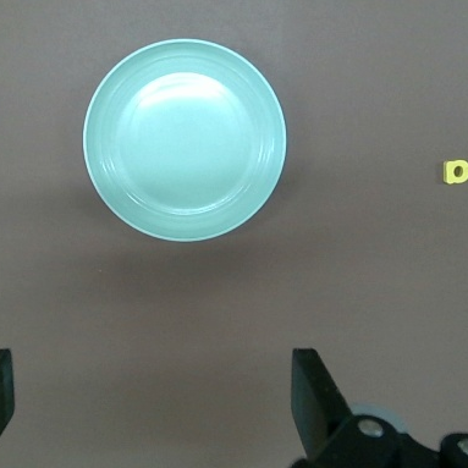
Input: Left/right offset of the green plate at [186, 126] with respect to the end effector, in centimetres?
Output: 1.3 centimetres right or so.
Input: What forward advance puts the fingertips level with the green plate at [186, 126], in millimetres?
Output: Looks like 324 millimetres.
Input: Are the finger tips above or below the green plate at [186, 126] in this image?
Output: In the image, the finger tips are below the green plate at [186, 126].
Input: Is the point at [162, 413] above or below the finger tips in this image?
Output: The point at [162, 413] appears below the finger tips in the image.
